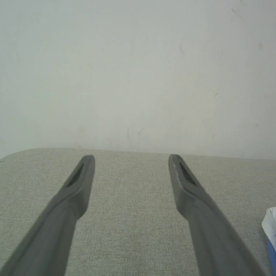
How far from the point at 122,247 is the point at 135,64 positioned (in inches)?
15.85

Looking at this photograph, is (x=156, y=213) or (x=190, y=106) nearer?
(x=156, y=213)

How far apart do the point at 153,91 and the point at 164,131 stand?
13.1 centimetres

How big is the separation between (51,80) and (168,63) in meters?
0.309

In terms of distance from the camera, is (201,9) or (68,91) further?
(68,91)

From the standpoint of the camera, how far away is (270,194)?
0.317 meters

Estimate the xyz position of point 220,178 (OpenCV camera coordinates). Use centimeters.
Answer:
(15.4, 7.5, 35.3)

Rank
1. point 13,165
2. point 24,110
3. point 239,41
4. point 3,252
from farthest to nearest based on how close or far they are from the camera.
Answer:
point 24,110 > point 239,41 > point 13,165 > point 3,252

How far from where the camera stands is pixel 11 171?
364mm

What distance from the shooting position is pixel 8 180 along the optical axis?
0.337m

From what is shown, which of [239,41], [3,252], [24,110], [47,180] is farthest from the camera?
[24,110]

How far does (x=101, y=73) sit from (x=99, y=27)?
0.105 m

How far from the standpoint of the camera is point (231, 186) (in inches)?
13.09

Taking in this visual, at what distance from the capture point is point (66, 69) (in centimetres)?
47.3

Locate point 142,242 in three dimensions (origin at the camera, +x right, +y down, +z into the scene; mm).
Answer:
(6, 128, 233)

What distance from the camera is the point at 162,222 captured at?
259mm

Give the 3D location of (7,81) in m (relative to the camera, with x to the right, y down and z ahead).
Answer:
(-0.343, -0.149, 0.481)

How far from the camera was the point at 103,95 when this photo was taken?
1.672 feet

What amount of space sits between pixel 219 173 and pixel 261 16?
1.277ft

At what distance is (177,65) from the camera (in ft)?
1.563

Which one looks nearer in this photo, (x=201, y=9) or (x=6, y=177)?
(x=6, y=177)

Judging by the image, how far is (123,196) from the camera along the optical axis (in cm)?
30.0

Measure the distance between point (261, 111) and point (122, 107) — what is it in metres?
0.410
